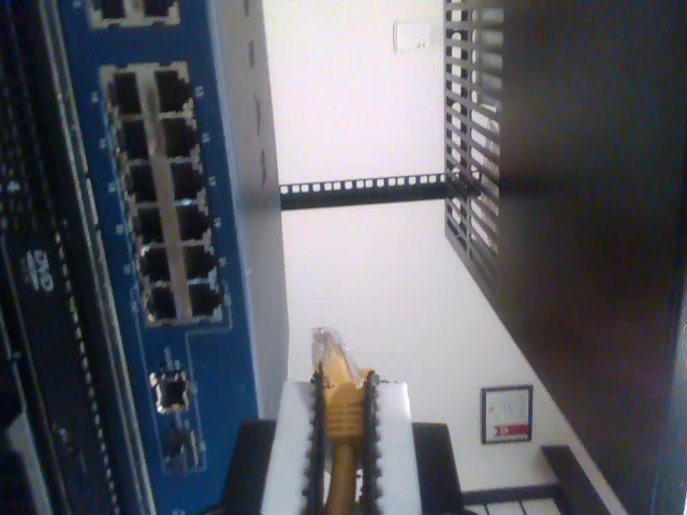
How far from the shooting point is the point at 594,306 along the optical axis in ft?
0.991

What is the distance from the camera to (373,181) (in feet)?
3.004

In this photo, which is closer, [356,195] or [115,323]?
[115,323]

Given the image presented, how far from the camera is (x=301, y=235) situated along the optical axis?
2.409 meters

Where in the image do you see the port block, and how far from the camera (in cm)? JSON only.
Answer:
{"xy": [166, 193], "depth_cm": 21.0}

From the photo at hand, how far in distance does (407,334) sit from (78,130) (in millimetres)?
2449

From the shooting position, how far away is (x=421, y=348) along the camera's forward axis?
8.671 ft

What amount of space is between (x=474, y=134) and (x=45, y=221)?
0.355 m

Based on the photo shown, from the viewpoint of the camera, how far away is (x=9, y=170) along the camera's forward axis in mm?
193

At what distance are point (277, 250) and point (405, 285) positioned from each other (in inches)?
84.63

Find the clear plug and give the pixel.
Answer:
[327,346]

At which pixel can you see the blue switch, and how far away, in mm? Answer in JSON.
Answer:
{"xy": [162, 215], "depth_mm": 213}

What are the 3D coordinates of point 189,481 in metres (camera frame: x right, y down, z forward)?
(-0.060, 0.084, 0.246)

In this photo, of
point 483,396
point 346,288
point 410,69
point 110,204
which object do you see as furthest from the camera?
point 483,396

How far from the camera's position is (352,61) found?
1599mm

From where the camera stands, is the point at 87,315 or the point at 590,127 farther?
the point at 590,127

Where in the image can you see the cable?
(341, 412)

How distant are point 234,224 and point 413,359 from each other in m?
2.492

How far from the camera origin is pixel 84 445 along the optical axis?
0.744ft

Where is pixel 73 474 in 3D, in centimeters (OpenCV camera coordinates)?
(-9.7, 7.7, 23.0)

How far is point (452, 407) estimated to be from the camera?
9.115ft
